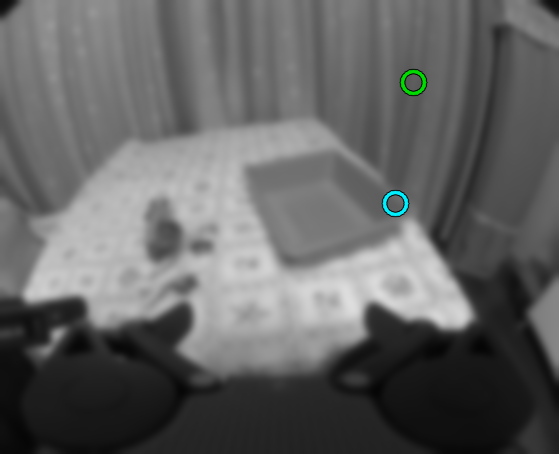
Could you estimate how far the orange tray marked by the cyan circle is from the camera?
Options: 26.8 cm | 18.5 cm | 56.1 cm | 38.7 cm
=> 38.7 cm
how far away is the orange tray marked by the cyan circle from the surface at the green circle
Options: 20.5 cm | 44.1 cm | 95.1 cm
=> 95.1 cm
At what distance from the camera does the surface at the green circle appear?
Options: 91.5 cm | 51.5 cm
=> 91.5 cm
